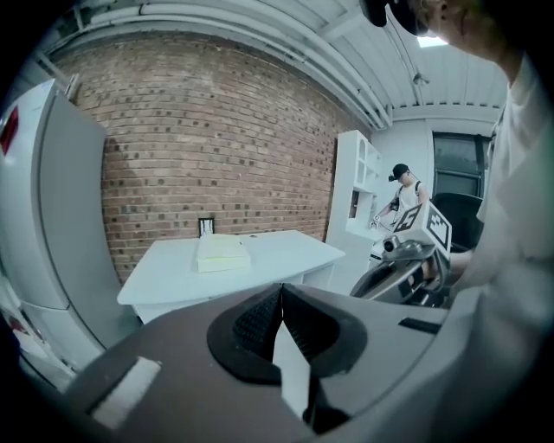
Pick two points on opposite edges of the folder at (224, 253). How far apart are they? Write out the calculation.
Physical span ≈ 24.3 cm
Opposite edges: (196, 253), (248, 253)
Span in the image = 248 − 196 = 52 px
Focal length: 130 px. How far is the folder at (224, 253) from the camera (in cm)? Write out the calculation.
Depth = focal length × physical span / span in the image = 130 × 24.3 / 52 = 60.8 cm
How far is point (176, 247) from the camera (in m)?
0.696
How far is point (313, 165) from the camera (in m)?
1.336
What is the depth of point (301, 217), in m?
1.396
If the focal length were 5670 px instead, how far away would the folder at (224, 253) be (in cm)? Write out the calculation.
Depth = focal length × physical span / span in the image = 5670 × 24.3 / 52 = 2649.6 cm
